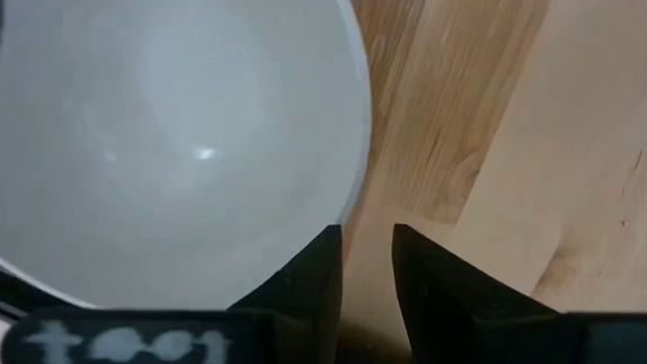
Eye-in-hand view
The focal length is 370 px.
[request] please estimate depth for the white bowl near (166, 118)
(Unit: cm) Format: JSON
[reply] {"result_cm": 18.1}
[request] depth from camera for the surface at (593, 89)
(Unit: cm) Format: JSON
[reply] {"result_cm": 13.4}
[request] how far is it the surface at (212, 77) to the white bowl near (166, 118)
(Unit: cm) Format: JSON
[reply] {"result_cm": 3.3}
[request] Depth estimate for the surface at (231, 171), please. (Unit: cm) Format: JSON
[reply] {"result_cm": 18.2}
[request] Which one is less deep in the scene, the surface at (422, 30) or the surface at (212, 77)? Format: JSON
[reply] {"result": "surface at (422, 30)"}
